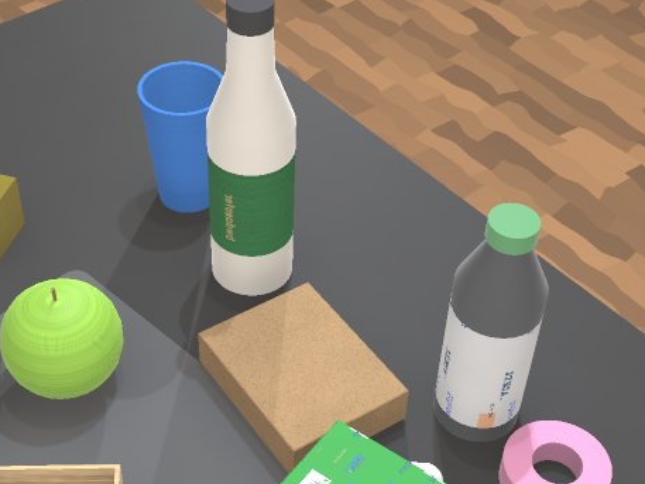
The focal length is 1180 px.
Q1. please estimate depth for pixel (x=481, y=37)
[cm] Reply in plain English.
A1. I'd estimate 246.7 cm.

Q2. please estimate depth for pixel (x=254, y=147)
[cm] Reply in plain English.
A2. I'd estimate 76.7 cm.

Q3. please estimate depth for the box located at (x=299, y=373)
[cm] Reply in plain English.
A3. I'd estimate 77.1 cm.

